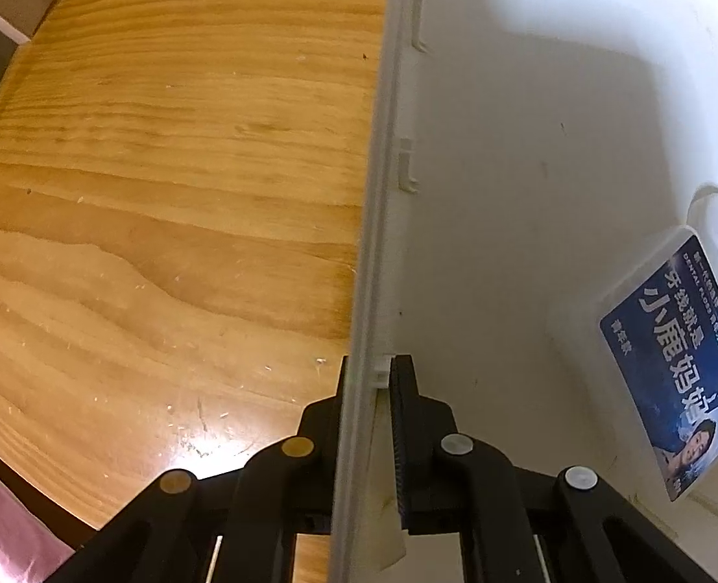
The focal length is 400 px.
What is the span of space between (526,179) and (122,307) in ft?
0.76

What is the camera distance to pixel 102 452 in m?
0.20

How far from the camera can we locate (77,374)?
199mm

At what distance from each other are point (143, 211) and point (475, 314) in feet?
0.61

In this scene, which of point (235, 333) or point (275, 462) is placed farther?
point (235, 333)

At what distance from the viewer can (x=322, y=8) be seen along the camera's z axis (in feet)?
0.64

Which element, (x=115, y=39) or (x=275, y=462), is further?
(x=115, y=39)

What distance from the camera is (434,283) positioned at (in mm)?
189

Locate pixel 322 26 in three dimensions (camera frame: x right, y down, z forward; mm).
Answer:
(-23, -154, 195)

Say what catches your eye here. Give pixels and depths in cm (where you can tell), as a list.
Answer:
- white plastic bin [536,106]: 18.6 cm
- blue dental floss box [679,364]

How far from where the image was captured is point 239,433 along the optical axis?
7.58 inches

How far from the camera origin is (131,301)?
0.648ft

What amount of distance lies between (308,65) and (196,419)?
7.95 inches

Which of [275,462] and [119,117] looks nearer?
[275,462]

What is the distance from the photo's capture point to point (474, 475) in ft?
0.25

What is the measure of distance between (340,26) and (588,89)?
151 millimetres

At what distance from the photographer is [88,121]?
20.3 cm

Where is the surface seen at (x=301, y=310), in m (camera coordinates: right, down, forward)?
(-0.028, 0.010, 0.192)
